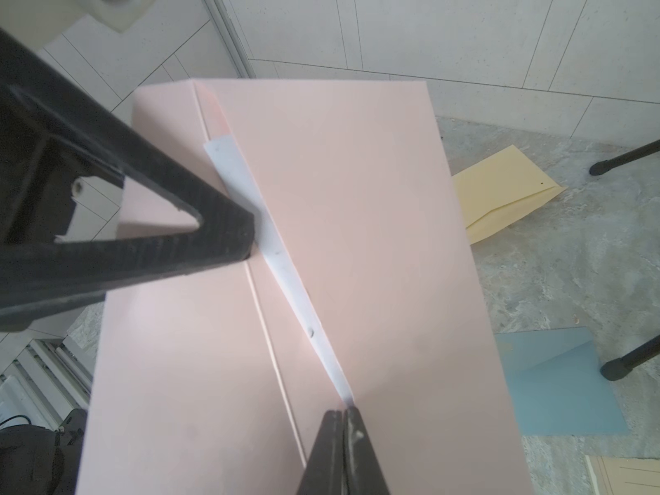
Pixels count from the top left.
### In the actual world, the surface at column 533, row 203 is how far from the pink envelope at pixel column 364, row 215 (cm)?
45.6

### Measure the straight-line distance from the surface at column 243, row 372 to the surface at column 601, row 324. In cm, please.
45.2

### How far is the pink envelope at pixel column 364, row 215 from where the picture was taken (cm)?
11.1

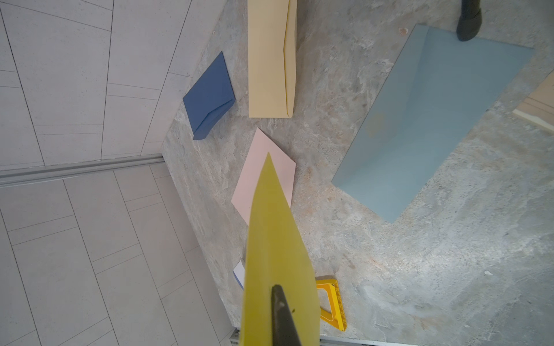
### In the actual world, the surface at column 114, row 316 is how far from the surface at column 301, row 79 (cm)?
79.8

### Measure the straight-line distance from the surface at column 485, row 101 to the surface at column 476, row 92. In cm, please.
1.3

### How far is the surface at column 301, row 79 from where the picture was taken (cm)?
35.0

